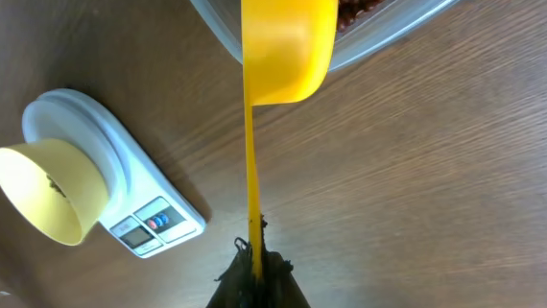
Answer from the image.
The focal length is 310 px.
Of the spot at 117,145 and the spot at 531,298, the camera is farther from the spot at 117,145.
The distance from the camera to the spot at 326,192 is 26 cm.
Of the two, the spot at 354,151 and the spot at 388,302, the farther is the spot at 388,302.
